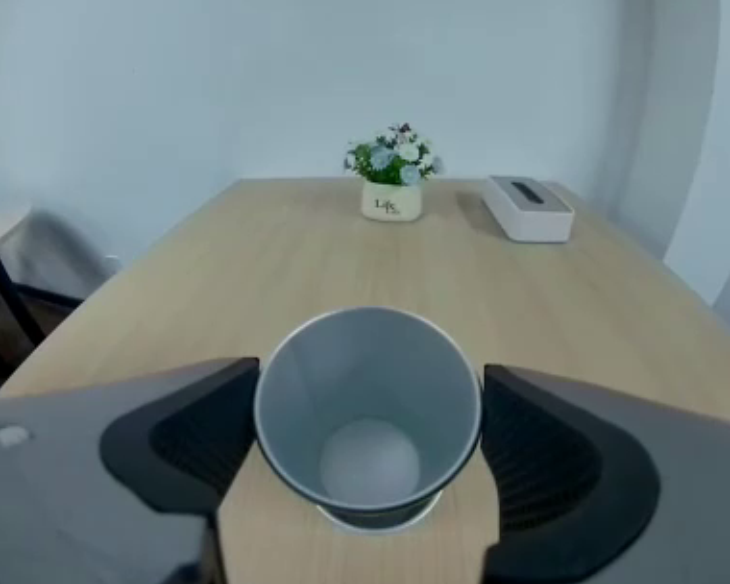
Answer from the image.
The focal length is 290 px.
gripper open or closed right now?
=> It's open, with the fingers apart on either side of the cup.
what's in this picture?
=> A wrist camera view of a gripper around a grey cup on a wooden table, with a potted flower arrangement and a white box further back.
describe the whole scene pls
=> A light wood table sits against a pale wall, with a grey cup-like container in the foreground between two dark gripper fingers. Toward the back there's a white pot of flowers with "Life" printed on it, and to its right a white box with a dark slot on top.
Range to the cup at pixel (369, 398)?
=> Around 11.8 cm.
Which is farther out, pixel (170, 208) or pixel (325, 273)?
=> Pixel (170, 208).
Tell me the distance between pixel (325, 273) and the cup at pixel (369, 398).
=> Around 34.6 cm.
